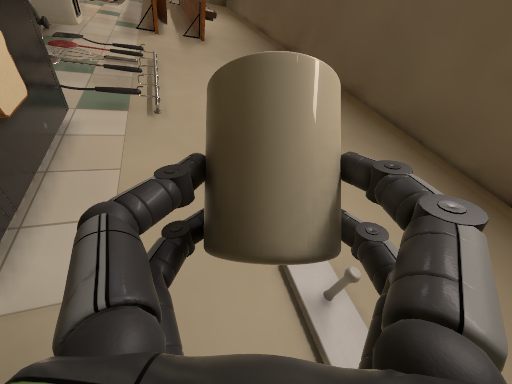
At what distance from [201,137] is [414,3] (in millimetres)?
1125

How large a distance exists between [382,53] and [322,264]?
1224 millimetres

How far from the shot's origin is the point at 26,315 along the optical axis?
0.983 feet

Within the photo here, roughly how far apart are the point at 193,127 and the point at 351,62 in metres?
1.13

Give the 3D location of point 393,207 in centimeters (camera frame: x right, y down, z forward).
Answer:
(5.2, 0.6, 8.5)

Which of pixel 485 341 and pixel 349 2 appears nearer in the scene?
pixel 485 341

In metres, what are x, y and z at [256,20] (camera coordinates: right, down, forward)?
(0.006, -1.935, 2.532)

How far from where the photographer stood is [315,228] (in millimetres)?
97

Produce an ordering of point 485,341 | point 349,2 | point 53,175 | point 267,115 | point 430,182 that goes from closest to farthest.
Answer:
1. point 485,341
2. point 267,115
3. point 53,175
4. point 430,182
5. point 349,2

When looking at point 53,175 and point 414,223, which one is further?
point 53,175

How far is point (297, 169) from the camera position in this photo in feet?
0.32

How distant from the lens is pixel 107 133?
2.025 ft

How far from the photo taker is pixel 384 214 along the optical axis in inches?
23.61

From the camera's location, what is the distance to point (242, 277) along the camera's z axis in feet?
1.30

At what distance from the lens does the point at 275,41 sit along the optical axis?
2.17 m

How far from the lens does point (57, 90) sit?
1.781ft

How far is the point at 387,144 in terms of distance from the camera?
3.066ft

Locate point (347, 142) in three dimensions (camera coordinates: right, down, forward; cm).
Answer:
(35.6, -19.3, 87.4)

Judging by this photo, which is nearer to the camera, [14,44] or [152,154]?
[14,44]

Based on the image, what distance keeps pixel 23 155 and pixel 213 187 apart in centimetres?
48.3

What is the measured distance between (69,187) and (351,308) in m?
0.59

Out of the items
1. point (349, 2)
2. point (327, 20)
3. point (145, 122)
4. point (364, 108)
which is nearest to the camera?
point (145, 122)

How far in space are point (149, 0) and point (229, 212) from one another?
343.9cm
